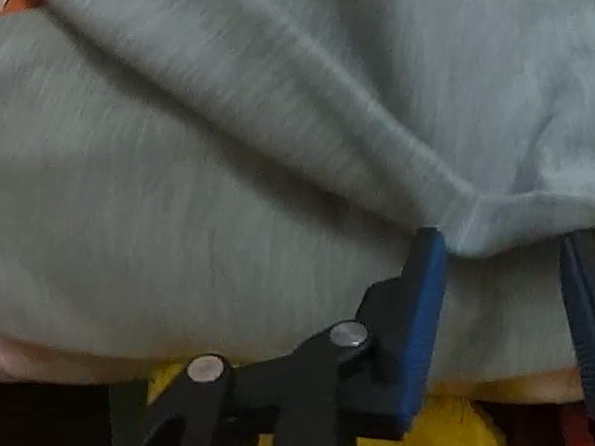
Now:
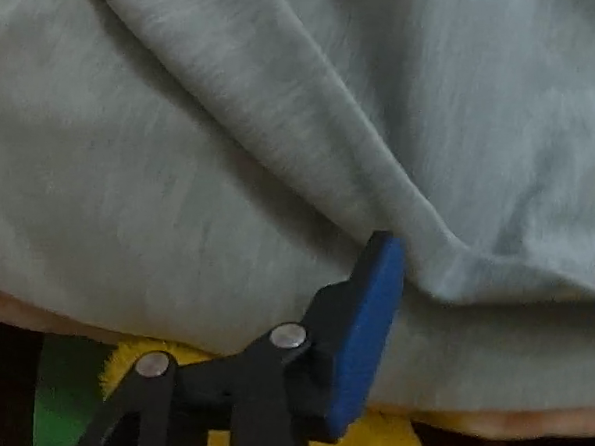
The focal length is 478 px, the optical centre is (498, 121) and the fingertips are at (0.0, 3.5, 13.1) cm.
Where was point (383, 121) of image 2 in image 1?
[375, 85]
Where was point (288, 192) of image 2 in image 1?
[286, 174]
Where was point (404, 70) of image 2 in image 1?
[383, 29]
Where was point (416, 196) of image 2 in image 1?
[414, 148]
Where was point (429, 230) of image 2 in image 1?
[437, 183]
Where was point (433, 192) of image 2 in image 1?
[437, 144]
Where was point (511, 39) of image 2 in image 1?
out of view
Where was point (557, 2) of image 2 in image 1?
out of view
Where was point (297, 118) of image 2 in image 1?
[278, 93]
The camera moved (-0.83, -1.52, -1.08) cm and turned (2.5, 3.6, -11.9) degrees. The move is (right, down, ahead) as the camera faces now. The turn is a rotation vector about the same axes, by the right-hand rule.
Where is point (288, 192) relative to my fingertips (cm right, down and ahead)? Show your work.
Match in image 1: (286, 174)
Lens distortion: large, but it mostly cancels out here
Corrected for the turn = (286, 174) rotated by (-2.5, -3.6, 11.9) degrees = (239, 147)
Disparity in x = 239 − 288 = -49 px
Pixels from centre = 239 − 498 = -259 px
Depth = (focal length × move right − pixels from centre × move ahead) ÷ disparity = (478 × (-0.83) − (-259) × (-1.08)) ÷ (-49) = (-396.74 − 279.72) ÷ (-49) = -676.46 ÷ (-49) = 13.8 cm
Right of the camera ≈ -6.5 cm
Down from the camera ≈ 2.2 cm
Offset = (right, down, depth) − fingertips = (-6.5, 2.2, 13.8) − (0.0, 3.5, 13.1) = (-6.5, -1.3, 0.7) cm
Is that point where the fingertips would close? no
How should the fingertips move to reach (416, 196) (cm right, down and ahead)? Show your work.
Match in image 1: (414, 148)
Lens distortion: small
Corrected for the turn = (414, 148) rotated by (-2.5, -3.6, 11.9) degrees = (377, 148)
Disparity in y = 148 − 196 = -48 px
Pixels from centre = 148 − 121 = 27 px
Depth = (focal length × move down − pixels from centre × move ahead) ÷ disparity = (478 × (-1.52) − 27 × (-1.08)) ÷ (-48) = (-726.56 − (-29.16)) ÷ (-48) = -697.4 ÷ (-48) = 14.5 cm
Right of the camera = (x − centre x) × depth ÷ focal length = (416 − 498) × 14.5 ÷ 478 = -2.5 cm
Down from the camera = (y − centre y) × depth ÷ focal length = (196 − 121) × 14.5 ÷ 478 = 2.3 cm
Offset = (right, down, depth) − fingertips = (-2.5, 2.3, 14.5) − (0.0, 3.5, 13.1) = (-2.5, -1.2, 1.4) cm
Is that point where the fingertips would close? no
